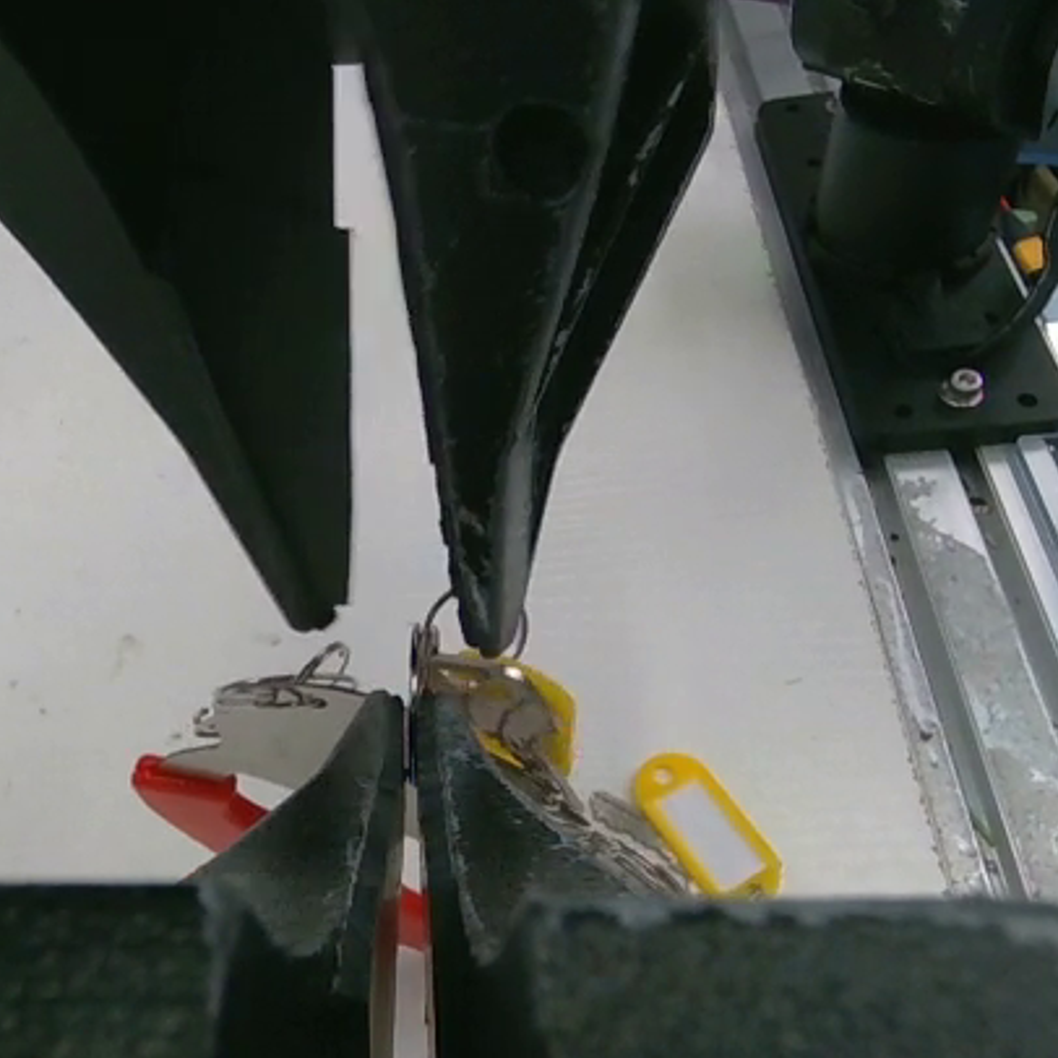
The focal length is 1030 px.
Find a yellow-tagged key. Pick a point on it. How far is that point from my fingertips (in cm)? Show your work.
Where the fingertips would meet: pixel (418, 715), depth ≈ 14.9 cm
Yellow-tagged key: pixel (720, 848), depth ≈ 27.3 cm
Ahead = object depth - fingertip depth = 27.3 - 14.9 = 12.4 cm
Right of the fingertips ≈ 8.1 cm
Down from the fingertips ≈ 5.1 cm
Total distance = √(ahead² + right² + down²) = √(12.4² + 8.1² + 5.1²) = 15.7 cm
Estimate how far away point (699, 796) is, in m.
0.282
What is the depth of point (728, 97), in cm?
46.1
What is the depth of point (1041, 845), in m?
0.265
